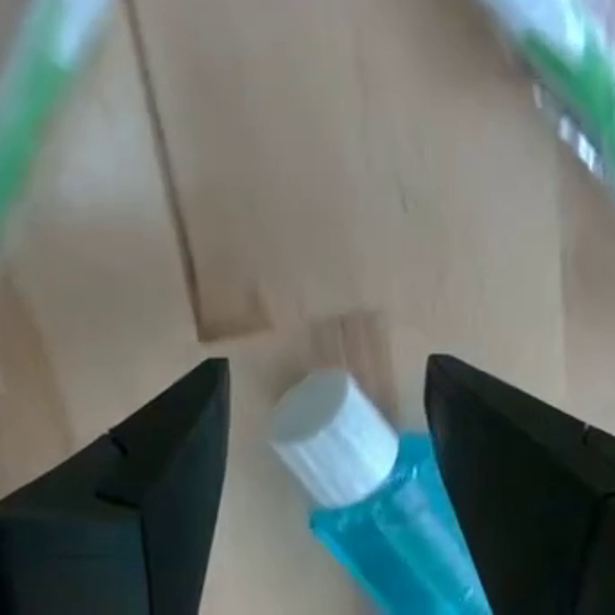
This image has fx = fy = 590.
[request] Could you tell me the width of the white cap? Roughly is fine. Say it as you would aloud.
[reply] Three centimetres
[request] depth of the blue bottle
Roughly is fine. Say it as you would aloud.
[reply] Fourteen centimetres
